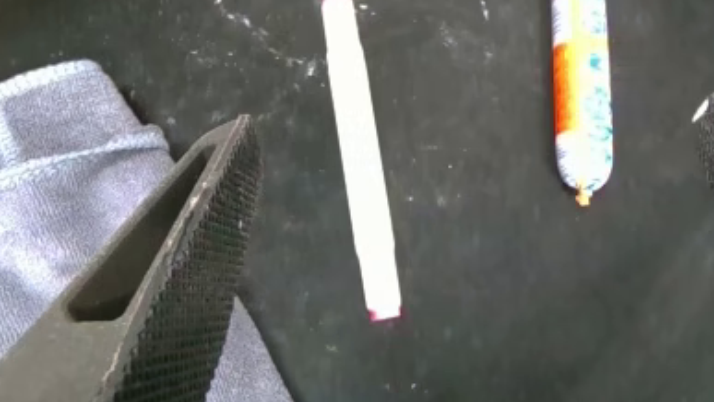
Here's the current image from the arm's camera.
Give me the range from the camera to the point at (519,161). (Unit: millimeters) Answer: 295 millimeters
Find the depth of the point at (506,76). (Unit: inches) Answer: 11.9 inches
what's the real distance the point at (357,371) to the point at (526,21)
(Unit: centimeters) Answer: 20.1 centimeters
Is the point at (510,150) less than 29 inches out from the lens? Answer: yes
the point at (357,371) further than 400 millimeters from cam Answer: no
